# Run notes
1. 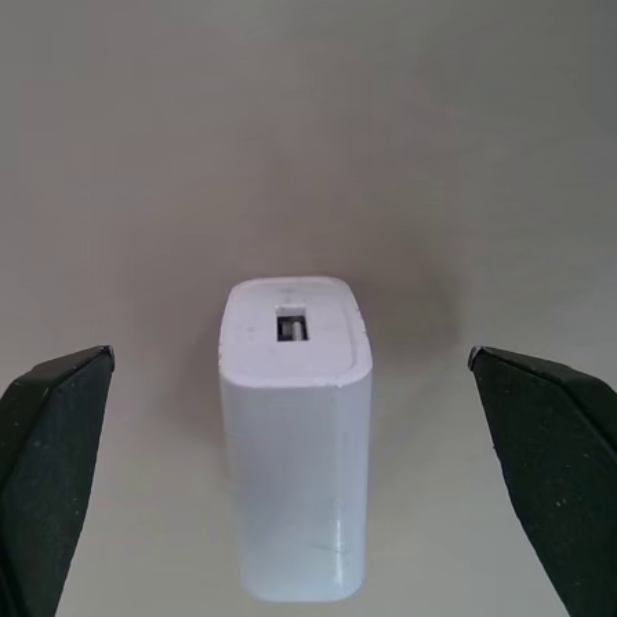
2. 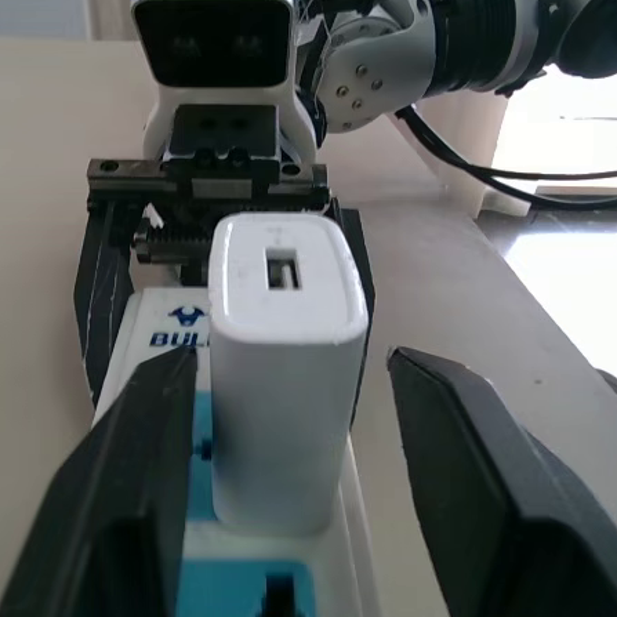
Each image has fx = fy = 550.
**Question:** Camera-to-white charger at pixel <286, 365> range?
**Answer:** 0.082 metres

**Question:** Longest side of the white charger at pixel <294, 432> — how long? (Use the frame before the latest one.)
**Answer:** 0.064 metres

